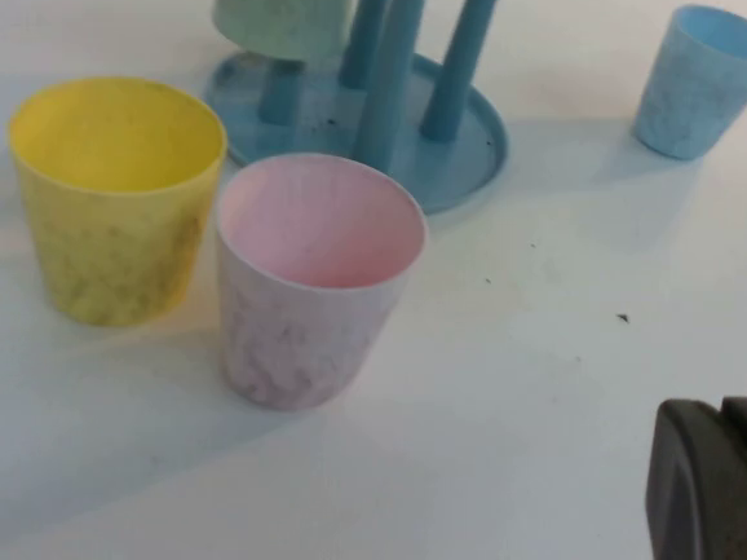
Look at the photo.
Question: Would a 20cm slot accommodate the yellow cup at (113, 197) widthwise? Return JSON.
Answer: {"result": true}

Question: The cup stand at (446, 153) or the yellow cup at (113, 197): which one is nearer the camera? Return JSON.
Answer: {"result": "yellow cup"}

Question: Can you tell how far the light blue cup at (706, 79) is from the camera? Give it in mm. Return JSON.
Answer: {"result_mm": 515}

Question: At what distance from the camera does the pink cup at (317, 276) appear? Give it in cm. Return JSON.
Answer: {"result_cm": 34.3}

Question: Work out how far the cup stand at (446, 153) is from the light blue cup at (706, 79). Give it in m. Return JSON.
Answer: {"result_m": 0.180}

